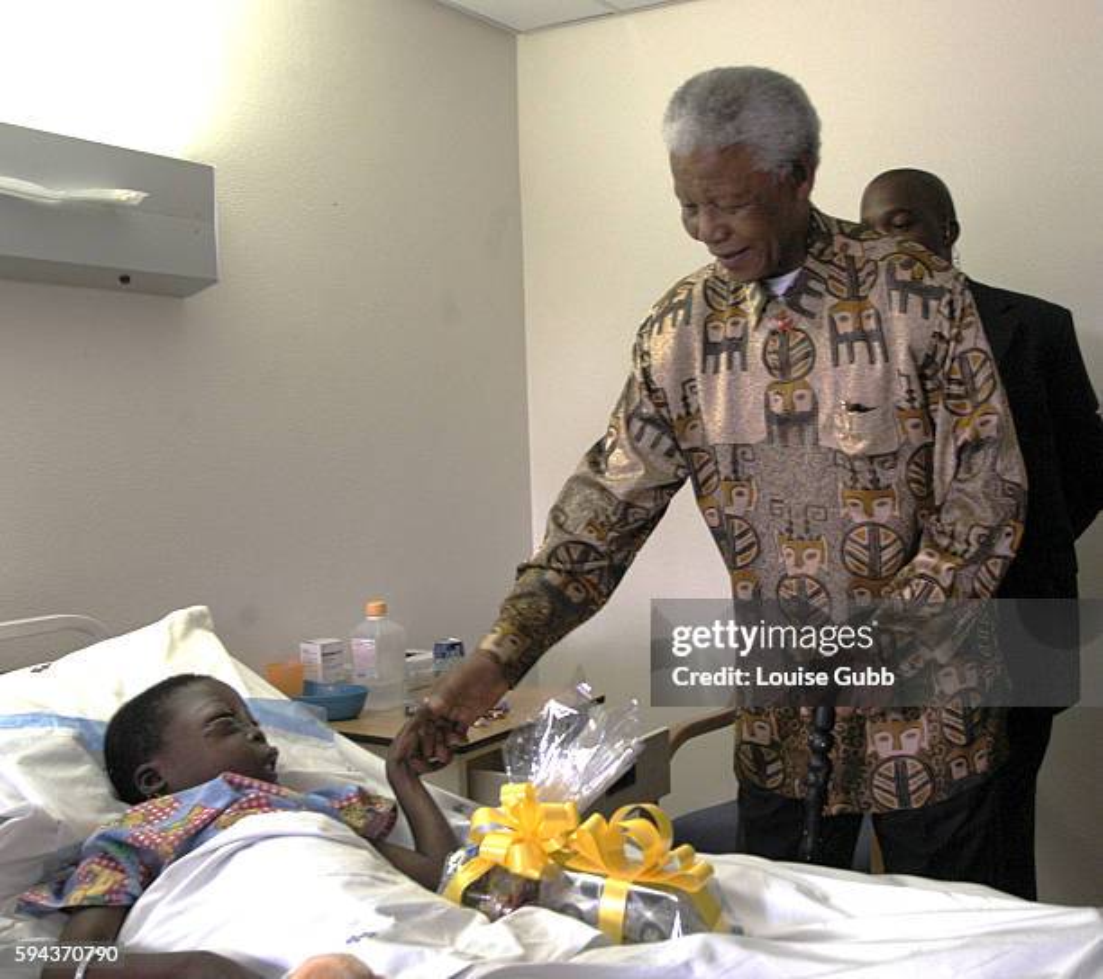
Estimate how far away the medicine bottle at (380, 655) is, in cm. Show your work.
Edge pixels: (377, 599), (377, 711)
Real size ~ 27.7 cm
Size in the image = 711 - 599 = 112 px
Focal length ~ 1320 px
Depth = focal length * real size / size in the image = 1320 * 27.7 / 112 = 326.5 cm
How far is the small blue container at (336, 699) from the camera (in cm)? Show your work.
Edge pixels: (296, 698), (366, 699)
Real size ~ 16.1 cm
Size in the image = sqrt((366 - 296)**2 + (699 - 698)**2) = 70 px
Depth = focal length * real size / size in the image = 1320 * 16.1 / 70 = 303.6 cm
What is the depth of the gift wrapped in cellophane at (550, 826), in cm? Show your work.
Edge pixels: (439, 888), (717, 888)
Real size ~ 31.0 cm
Size in the image = 717 - 439 = 278 px
Depth = focal length * real size / size in the image = 1320 * 31.0 / 278 = 147.2 cm
